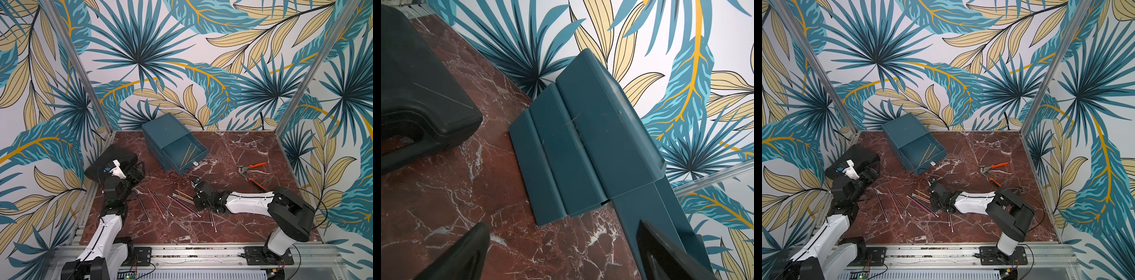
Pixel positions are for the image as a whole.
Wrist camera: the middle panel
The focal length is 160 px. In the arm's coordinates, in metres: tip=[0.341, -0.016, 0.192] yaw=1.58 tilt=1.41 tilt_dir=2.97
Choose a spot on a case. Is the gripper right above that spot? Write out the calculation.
Case: at (387, 72)
Where the gripper would land: (442, 276)
Gap right in the image ~ -0.157 m
Gap up in the image ~ 0.132 m
Image right, in the arm's axes = (cos(yaw), sin(yaw)) = (cos(1.58), sin(1.58)) = (-0.009, 1.000)
Image up, in the arm's axes = (-sin(yaw), cos(yaw)) = (-1.000, -0.009)
Move = gap right * image right + gap up * image up = -0.157 * (-0.009, 1.000) + 0.132 * (-1.000, -0.009) = (-0.131, -0.158) m
Target = tip + move = (0.341, -0.016) + (-0.131, -0.158) = (0.210, -0.174) m
Length of the move = sqrt((-0.131)**2 + (-0.158)**2) = 0.205 m
Lined up (within 0.02 m)? 0.205 >= 0.02, so no
